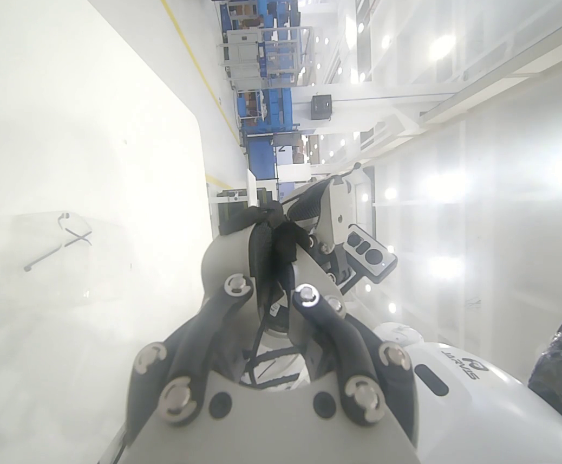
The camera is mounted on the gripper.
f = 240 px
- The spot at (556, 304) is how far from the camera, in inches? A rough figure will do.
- 126 in.
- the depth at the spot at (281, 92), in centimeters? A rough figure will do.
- 491 cm.
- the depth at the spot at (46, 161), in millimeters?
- 259 mm.
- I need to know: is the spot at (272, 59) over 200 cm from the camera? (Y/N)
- Y.
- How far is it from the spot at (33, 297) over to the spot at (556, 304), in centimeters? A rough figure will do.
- 493 cm.
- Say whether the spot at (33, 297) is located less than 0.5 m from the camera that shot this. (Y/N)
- Y.
